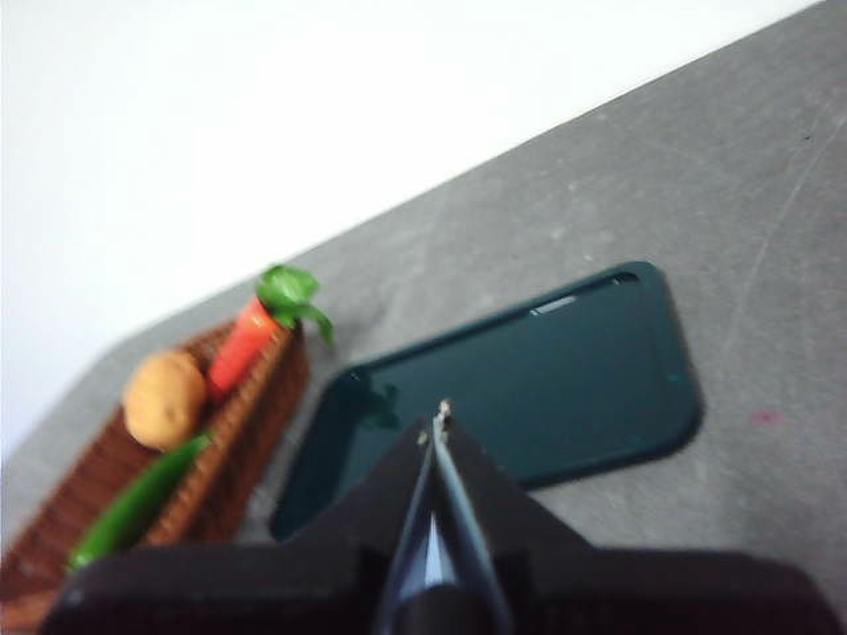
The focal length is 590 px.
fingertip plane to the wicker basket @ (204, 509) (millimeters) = 192
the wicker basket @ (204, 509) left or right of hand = left
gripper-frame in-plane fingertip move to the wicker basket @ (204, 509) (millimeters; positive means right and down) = (-139, 169)
